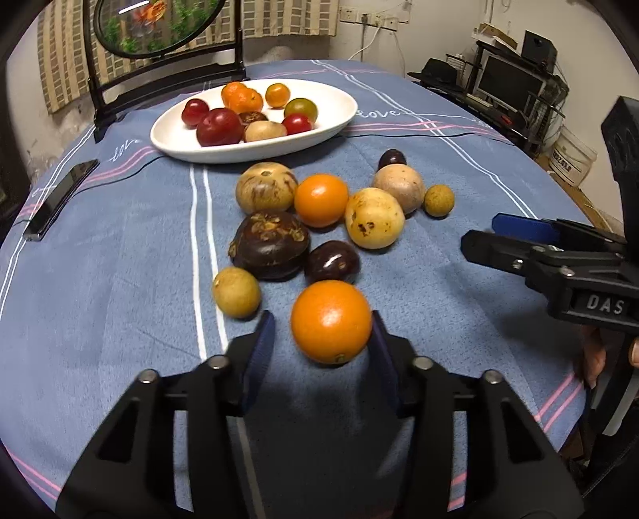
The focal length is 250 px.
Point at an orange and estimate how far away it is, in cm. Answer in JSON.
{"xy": [331, 321], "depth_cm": 9.3}
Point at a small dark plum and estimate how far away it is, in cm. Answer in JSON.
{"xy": [332, 263], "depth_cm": 12.3}
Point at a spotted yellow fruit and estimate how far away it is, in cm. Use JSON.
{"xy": [374, 218], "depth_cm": 13.9}
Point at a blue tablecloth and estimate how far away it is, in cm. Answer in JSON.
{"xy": [120, 288], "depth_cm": 12.6}
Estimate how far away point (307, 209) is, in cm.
15.4
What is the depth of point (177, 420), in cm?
8.5
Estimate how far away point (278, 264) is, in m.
0.128
